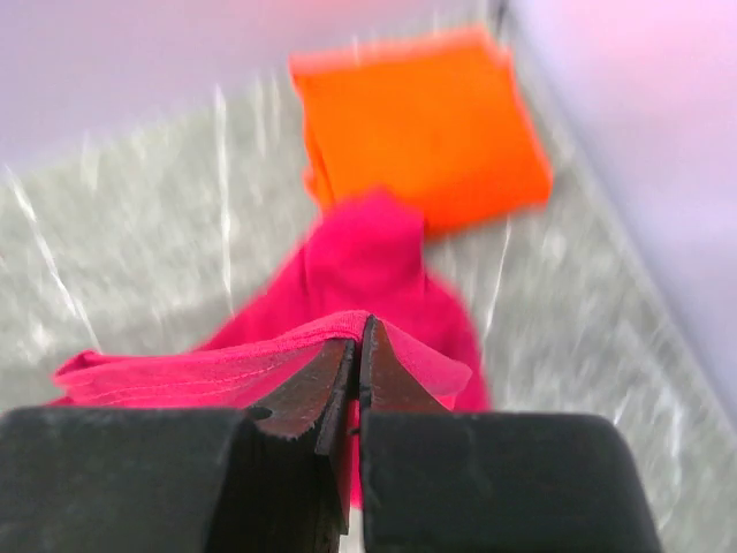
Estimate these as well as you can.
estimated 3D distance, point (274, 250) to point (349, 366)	0.38 m
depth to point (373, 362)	0.10 m
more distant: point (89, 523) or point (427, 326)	Point (427, 326)
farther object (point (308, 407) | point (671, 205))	Point (671, 205)
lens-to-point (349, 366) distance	0.10 m
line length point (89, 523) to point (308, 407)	0.05 m
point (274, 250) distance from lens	0.46 m
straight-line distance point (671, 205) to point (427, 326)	0.25 m
